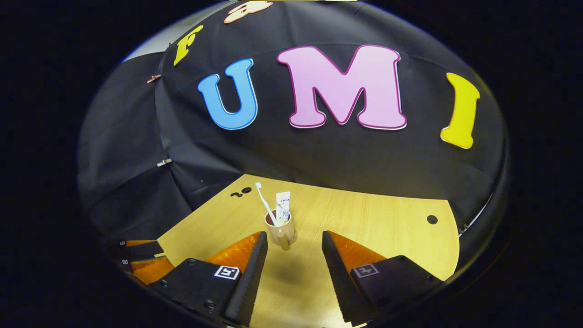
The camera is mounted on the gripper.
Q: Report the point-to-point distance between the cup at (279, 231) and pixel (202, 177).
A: 30.1 inches.
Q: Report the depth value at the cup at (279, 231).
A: 13.5 inches.
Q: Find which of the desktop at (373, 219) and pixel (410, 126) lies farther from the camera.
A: The desktop at (373, 219).
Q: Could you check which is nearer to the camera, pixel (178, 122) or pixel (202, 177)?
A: Pixel (178, 122).
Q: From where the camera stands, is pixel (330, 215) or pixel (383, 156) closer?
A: Pixel (383, 156).
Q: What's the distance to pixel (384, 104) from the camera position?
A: 12.2 inches.
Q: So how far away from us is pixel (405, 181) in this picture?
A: 16.6 inches.
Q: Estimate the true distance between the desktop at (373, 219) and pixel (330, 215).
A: 6.1 inches.
